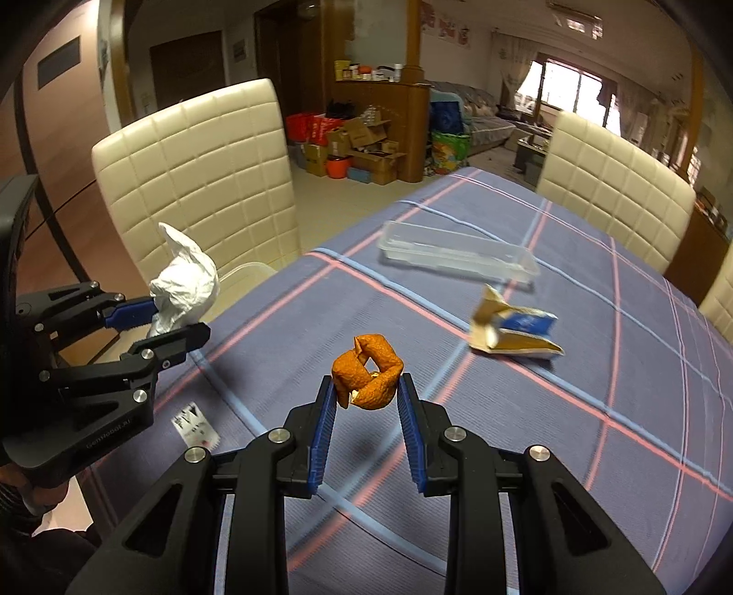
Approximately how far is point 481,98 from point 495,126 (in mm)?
1290

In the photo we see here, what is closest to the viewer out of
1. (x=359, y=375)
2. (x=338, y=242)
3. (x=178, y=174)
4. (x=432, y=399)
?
(x=359, y=375)

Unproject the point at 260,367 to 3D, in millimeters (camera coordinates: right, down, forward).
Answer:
(-83, 44, 207)

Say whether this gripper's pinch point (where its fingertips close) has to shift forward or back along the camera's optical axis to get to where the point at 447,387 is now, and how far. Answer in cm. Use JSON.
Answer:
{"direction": "forward", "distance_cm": 6.8}

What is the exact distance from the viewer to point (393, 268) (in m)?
0.282

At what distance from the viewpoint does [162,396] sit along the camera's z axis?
0.183 m

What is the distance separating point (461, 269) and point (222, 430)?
26.6 centimetres

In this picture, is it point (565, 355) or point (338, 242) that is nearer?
point (565, 355)

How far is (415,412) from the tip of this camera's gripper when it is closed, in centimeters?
4.3

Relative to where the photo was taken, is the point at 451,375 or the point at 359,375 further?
the point at 451,375

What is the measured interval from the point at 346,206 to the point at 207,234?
152.6 cm

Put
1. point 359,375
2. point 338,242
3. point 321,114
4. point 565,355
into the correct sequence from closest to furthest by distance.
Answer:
point 359,375 < point 565,355 < point 338,242 < point 321,114

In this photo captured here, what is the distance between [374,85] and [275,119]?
6.347ft

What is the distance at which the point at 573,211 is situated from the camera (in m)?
0.489

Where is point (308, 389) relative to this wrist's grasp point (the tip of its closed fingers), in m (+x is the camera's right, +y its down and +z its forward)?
(-0.043, 0.020, 0.067)

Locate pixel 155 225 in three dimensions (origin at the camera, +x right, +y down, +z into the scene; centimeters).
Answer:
(-38.7, -15.9, 39.3)

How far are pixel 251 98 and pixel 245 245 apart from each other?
329 mm

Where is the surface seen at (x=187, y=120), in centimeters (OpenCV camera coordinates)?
(-32.6, -35.0, 34.6)

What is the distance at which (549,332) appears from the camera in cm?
22.9

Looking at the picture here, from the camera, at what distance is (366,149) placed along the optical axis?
2.018 m

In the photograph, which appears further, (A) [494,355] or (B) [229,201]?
(B) [229,201]

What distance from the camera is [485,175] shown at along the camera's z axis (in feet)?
1.583

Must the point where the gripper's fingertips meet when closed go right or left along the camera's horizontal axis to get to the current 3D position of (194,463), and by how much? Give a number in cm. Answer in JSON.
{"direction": "left", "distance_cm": 4.8}

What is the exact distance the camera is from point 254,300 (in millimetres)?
254

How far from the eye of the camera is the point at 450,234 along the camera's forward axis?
297mm

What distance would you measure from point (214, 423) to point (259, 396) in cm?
4.2

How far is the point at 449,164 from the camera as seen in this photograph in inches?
89.03
